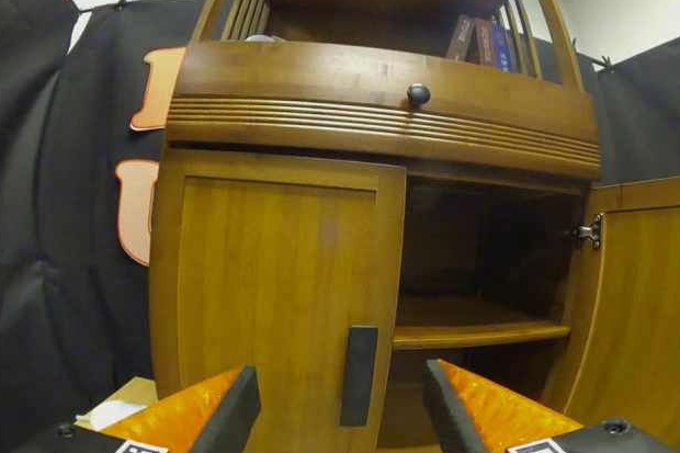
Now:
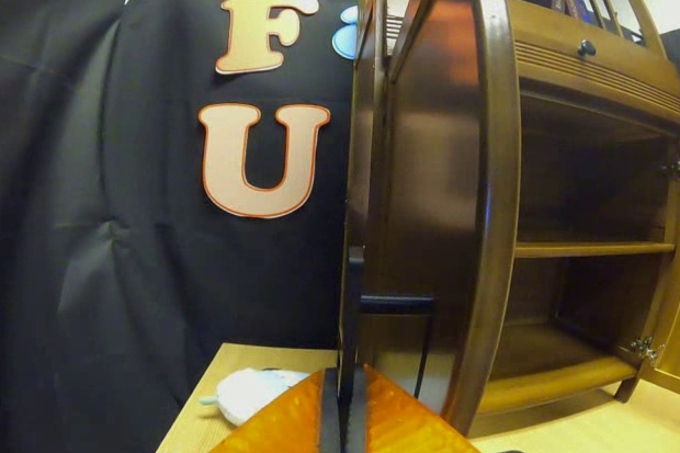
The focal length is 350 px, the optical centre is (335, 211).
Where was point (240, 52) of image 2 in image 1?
[152, 108]
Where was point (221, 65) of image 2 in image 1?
[135, 121]
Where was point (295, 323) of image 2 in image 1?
hidden
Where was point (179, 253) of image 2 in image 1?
[99, 294]
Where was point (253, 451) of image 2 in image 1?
on the gripper
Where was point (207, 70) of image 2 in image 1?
[125, 126]
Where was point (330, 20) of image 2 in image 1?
hidden
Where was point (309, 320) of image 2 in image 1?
hidden
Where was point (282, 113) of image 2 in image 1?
hidden
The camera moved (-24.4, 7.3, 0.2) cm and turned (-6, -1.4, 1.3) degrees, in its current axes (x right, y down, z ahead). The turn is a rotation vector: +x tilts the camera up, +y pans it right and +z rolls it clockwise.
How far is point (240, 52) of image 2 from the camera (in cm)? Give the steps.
Match in image 1: (152, 108)
Lens distortion: too large to triangulate
Depth by eye ≈ 82.8 cm
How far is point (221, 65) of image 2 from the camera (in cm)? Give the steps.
Match in image 1: (135, 121)
Lens distortion: too large to triangulate
Depth by eye ≈ 83.0 cm
